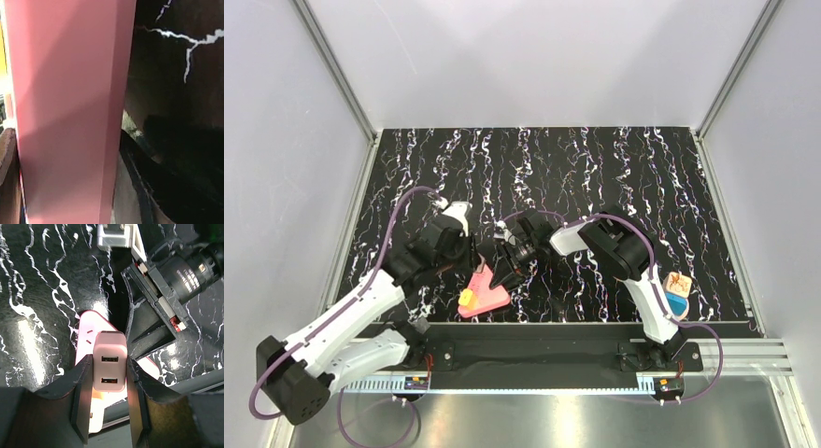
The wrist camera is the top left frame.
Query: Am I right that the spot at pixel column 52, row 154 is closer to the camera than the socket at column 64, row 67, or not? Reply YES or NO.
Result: NO.
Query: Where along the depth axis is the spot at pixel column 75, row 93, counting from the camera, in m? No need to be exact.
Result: The camera is 0.10m from the spot at pixel column 75, row 93.
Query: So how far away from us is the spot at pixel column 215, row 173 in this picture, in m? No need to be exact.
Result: About 0.09m from the camera.
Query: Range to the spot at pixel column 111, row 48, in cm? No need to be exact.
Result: Around 9cm.
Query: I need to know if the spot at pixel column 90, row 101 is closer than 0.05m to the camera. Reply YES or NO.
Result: NO.
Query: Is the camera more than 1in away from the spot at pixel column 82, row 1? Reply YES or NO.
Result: YES.
